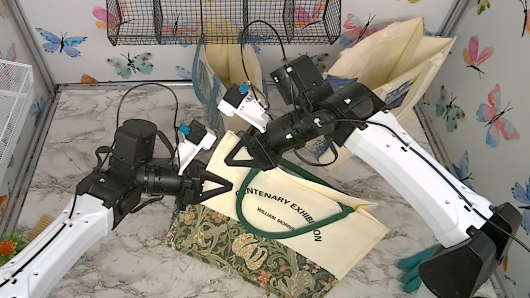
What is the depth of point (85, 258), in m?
0.887
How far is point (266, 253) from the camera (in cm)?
75.9
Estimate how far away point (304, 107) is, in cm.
60.9
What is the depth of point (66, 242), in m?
0.495
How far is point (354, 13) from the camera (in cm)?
108.6
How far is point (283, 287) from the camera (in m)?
0.770
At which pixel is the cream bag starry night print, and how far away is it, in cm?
(402, 52), 107.2 cm
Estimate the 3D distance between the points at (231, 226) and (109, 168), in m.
0.259
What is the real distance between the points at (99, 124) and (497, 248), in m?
0.981
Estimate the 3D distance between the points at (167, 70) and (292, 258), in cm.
72.9
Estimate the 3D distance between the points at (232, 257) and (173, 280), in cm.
19.5
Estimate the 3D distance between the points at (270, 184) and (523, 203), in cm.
59.7
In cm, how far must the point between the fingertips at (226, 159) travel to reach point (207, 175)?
5.4
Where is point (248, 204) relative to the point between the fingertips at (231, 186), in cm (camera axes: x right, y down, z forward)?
3.5, 3.7, 1.9
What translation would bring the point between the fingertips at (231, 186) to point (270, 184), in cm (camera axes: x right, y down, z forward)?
7.0, -0.7, -2.7
